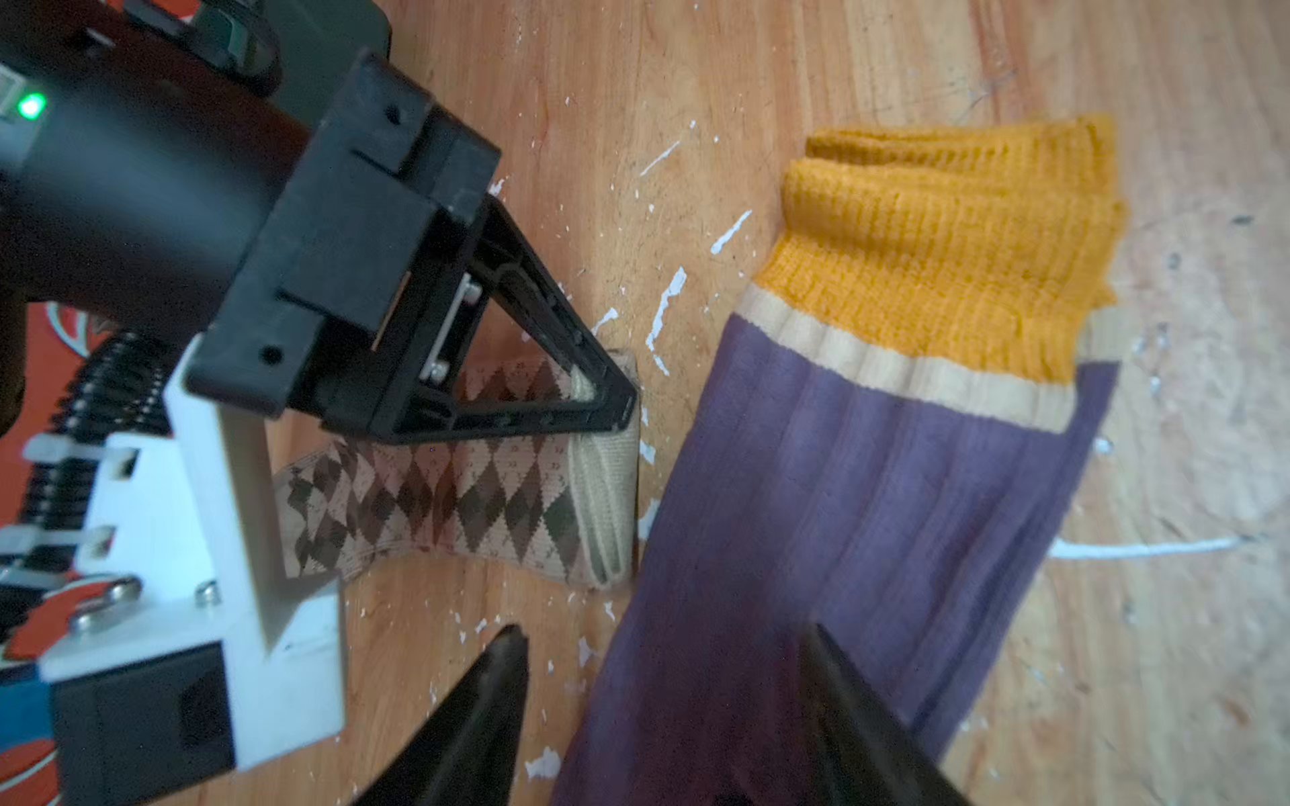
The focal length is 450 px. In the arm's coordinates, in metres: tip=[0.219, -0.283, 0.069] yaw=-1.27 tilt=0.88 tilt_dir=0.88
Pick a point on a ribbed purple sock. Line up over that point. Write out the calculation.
Ribbed purple sock: pixel (872, 489)
Going straight down, the gripper lands at: (739, 608)
Error right in the picture ≈ 0.039 m
Error up in the picture ≈ 0.031 m
Picture right, in the arm's axes = (cos(yaw), sin(yaw)) = (cos(-1.27), sin(-1.27)) = (0.296, -0.955)
Picture up, in the arm's axes = (-sin(yaw), cos(yaw)) = (0.955, 0.296)
Move = error right * picture right + error up * picture up = 0.039 * (0.296, -0.955) + 0.031 * (0.955, 0.296) = (0.041, -0.028) m
Target = tip + move = (0.219, -0.283) + (0.041, -0.028) = (0.260, -0.311) m
Distance to move = sqrt(0.041^2 + (-0.028)^2) = 0.050 m
Already lined up (within 0.02 m)? 0.050 >= 0.02, so no
